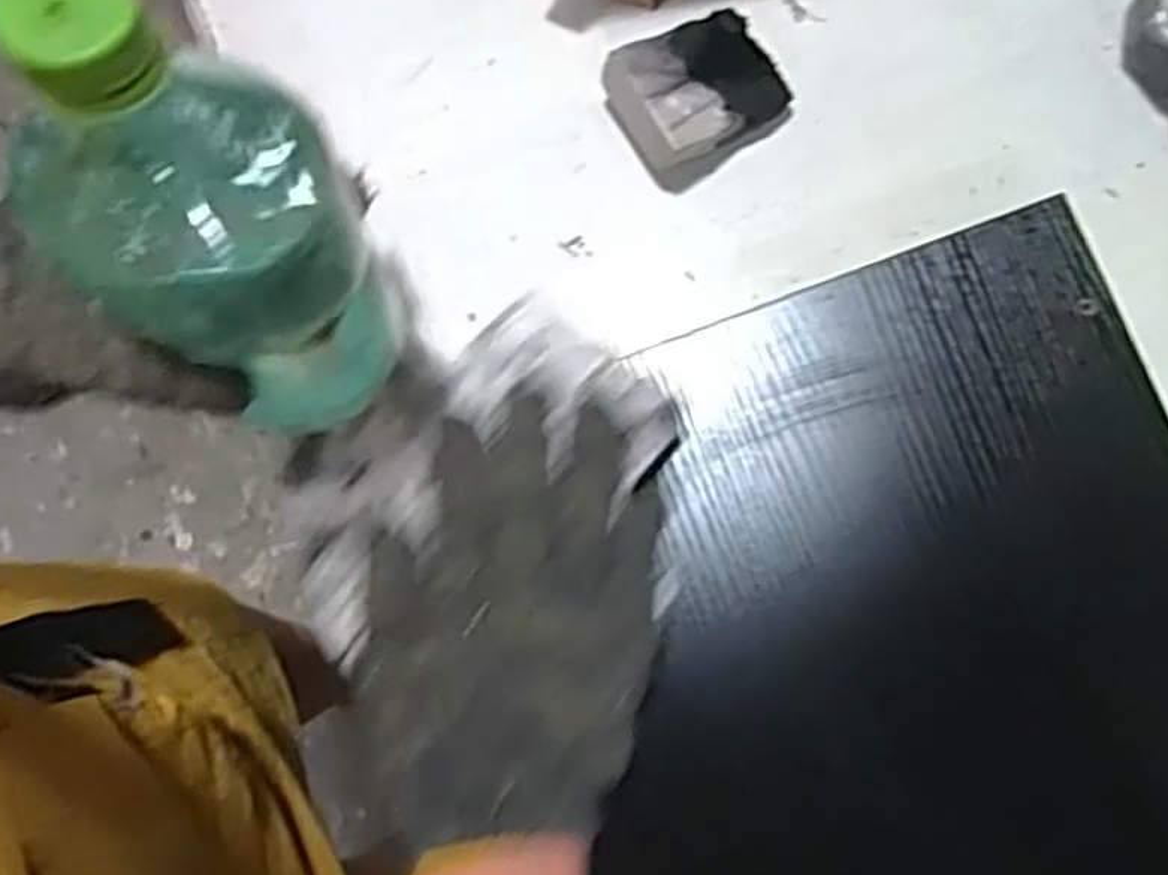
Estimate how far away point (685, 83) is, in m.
0.448
